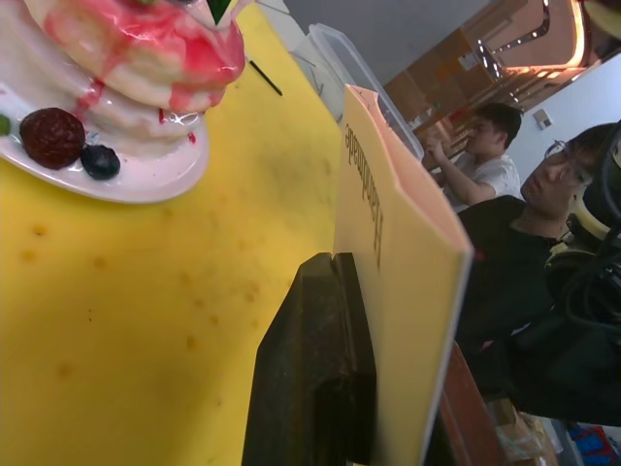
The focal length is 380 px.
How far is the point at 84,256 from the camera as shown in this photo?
0.451 ft

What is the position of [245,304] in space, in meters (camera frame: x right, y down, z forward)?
(-0.034, 0.035, 0.188)

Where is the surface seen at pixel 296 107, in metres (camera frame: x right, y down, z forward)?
(-0.018, -0.124, 0.382)

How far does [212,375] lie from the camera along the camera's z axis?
0.501 ft

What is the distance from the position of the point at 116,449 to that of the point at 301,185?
0.717ft

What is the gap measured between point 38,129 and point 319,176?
0.771ft

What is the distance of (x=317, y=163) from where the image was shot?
1.147ft

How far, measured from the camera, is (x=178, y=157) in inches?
7.28

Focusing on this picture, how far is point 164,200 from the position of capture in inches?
6.58

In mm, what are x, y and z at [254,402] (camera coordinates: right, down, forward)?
(-9, 27, 60)

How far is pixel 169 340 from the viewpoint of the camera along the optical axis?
146mm

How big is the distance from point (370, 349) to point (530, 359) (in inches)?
37.63

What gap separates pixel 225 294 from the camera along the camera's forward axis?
0.595ft

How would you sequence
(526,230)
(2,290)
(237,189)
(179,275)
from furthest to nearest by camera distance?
(526,230) → (237,189) → (179,275) → (2,290)

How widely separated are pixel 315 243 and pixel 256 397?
0.216 m

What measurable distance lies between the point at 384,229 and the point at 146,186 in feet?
0.441

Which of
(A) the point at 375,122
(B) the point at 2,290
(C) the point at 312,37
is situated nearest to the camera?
(A) the point at 375,122

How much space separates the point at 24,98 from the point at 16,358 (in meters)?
0.085

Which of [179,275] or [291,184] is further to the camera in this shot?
[291,184]

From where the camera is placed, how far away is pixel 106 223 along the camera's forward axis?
0.499 ft

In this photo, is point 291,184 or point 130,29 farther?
point 291,184

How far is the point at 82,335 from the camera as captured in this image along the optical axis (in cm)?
12.3
